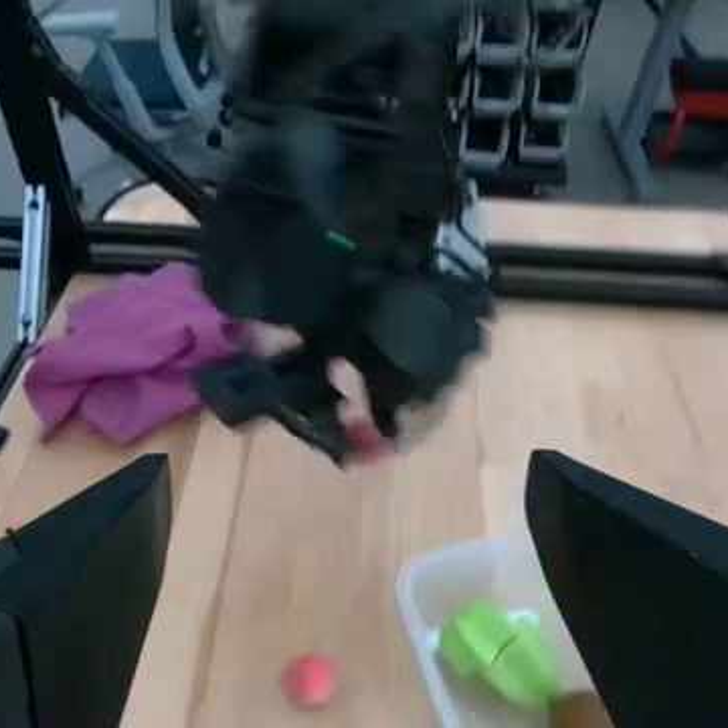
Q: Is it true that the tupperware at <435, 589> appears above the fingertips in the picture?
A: no
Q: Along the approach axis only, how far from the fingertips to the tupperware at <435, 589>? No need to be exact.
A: 28 centimeters
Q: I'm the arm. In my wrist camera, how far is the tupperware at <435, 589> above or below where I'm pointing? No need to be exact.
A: down: 25 centimeters
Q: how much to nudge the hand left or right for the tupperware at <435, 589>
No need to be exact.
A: right: 10 centimeters
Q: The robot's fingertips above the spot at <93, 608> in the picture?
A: yes
